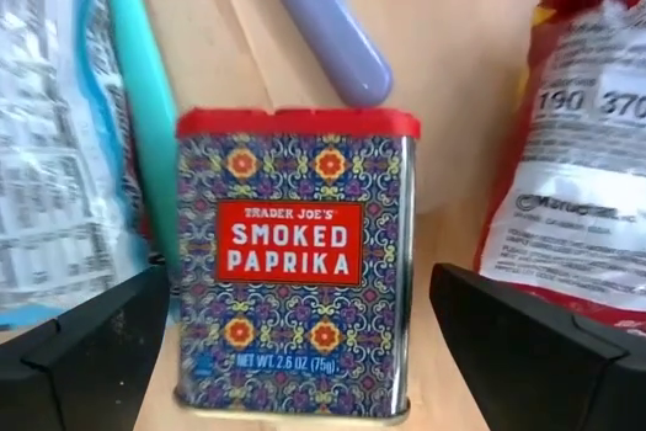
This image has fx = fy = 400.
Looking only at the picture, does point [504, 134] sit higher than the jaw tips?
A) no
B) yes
B) yes

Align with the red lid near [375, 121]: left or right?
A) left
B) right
B) right

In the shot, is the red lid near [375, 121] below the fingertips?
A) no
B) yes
A) no

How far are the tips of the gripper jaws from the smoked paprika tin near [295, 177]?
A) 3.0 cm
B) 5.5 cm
A) 3.0 cm

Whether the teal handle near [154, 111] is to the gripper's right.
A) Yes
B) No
B) No

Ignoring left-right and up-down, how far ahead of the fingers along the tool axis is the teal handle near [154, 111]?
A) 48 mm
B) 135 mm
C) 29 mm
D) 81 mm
A) 48 mm

